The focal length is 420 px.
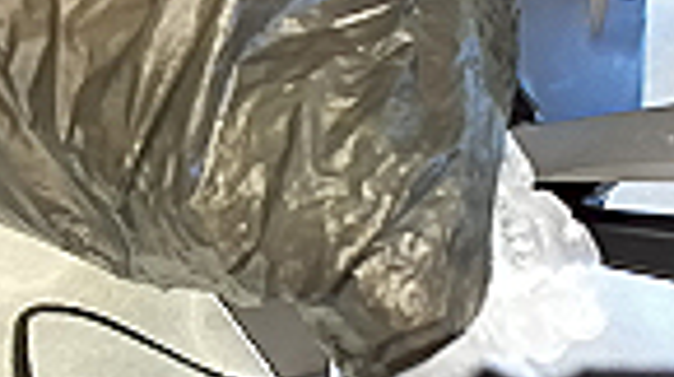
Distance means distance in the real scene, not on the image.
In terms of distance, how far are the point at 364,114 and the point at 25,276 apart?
723 mm

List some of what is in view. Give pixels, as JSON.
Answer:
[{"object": "thin black cable", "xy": [109, 323]}, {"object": "trash bag", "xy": [304, 137]}]

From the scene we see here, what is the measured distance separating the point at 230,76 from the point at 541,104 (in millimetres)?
468

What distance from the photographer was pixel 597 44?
1.710ft

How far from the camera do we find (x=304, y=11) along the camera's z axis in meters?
0.133

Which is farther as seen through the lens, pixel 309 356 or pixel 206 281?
pixel 309 356

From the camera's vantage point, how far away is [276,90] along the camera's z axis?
133 mm

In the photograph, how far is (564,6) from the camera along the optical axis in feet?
1.643

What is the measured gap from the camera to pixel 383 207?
136 millimetres

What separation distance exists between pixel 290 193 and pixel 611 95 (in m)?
0.559

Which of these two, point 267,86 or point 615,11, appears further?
point 615,11

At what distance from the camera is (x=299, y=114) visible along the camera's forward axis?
0.134 meters

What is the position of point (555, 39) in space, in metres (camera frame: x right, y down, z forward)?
(0.265, -0.180, 0.500)

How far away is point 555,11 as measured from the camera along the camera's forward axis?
0.497 metres

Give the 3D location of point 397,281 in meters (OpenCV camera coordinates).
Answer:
(0.020, 0.030, 0.137)

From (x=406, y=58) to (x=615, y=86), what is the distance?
1.746 feet

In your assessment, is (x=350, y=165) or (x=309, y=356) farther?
(x=309, y=356)

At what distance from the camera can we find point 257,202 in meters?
0.138
